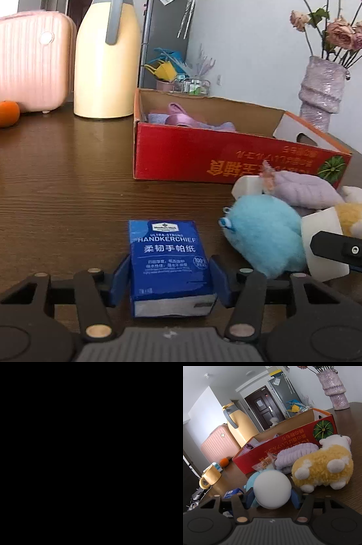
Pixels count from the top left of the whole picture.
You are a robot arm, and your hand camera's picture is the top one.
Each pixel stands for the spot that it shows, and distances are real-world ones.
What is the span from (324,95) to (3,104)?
781 mm

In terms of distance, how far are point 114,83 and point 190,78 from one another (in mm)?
2007

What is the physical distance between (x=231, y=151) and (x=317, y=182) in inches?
4.39

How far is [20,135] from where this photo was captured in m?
0.367

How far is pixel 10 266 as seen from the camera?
14.9 cm

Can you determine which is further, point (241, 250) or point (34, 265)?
point (241, 250)

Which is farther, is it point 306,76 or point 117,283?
point 306,76

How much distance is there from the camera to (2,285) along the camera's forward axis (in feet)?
0.436

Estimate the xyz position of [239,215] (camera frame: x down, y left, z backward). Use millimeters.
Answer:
(28, -49, -199)

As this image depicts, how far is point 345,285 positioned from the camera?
0.590 ft

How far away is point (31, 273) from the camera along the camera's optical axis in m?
0.150

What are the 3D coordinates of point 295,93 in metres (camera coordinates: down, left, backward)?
(-0.426, -0.548, -1.027)

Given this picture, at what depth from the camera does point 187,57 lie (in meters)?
2.781

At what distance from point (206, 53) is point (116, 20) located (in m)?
2.072

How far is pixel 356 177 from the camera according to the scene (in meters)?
0.437

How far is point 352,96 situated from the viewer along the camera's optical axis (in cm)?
68.4

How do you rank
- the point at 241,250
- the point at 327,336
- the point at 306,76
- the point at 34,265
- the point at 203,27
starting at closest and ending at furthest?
the point at 327,336 < the point at 34,265 < the point at 241,250 < the point at 306,76 < the point at 203,27

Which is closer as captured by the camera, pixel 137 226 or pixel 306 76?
pixel 137 226

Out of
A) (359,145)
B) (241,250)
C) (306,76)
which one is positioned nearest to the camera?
(241,250)

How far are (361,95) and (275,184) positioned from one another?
2.387ft

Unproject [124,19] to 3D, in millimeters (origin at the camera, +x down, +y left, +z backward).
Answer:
(-311, 104, -386)

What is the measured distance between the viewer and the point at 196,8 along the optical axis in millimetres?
2386

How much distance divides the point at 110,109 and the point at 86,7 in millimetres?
4502
